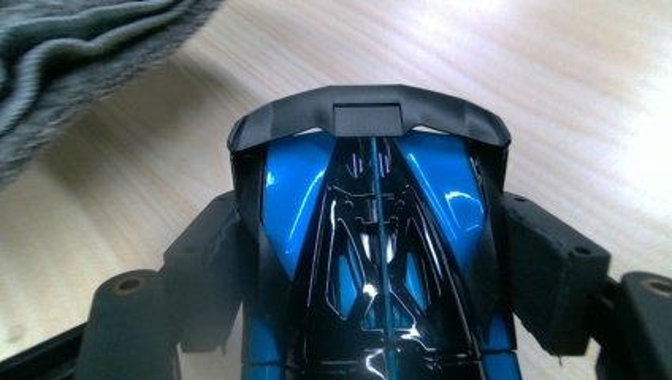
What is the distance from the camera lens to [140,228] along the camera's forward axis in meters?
0.139

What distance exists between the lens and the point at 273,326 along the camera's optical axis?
0.231ft

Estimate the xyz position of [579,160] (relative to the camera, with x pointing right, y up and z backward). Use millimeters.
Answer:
(107, 13, -150)

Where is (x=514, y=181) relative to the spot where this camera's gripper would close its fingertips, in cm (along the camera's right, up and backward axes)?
(6.7, 1.0, -3.3)

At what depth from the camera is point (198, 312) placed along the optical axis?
61 millimetres

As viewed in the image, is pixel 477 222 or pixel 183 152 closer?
pixel 477 222

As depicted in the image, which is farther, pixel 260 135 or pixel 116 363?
pixel 260 135

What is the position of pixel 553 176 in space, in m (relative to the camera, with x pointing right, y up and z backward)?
(0.093, 0.006, -0.146)

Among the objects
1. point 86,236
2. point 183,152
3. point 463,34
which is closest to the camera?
point 86,236

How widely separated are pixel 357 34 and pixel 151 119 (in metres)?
0.122

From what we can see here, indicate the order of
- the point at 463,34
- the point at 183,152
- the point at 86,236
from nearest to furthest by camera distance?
the point at 86,236, the point at 183,152, the point at 463,34

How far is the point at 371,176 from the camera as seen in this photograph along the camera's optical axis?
0.076 meters

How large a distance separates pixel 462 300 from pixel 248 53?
176 mm

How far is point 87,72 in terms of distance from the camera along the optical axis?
122 millimetres

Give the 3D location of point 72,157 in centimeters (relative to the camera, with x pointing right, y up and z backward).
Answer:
(-12.2, 1.5, -15.9)

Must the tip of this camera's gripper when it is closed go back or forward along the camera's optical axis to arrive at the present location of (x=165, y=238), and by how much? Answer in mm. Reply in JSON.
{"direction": "forward", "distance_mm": 24}

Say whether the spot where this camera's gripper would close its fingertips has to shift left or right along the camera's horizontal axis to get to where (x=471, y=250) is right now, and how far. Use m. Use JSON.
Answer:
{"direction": "right", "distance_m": 0.019}

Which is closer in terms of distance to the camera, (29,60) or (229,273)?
(229,273)

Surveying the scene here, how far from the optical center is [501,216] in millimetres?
77

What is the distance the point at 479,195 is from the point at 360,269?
30mm

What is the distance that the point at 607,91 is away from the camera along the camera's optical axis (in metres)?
0.171

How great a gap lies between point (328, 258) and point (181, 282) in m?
0.029

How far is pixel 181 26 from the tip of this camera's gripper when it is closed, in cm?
10.0

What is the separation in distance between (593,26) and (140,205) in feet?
0.846

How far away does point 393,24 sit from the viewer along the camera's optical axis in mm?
203

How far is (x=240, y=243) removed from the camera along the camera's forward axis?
0.248ft
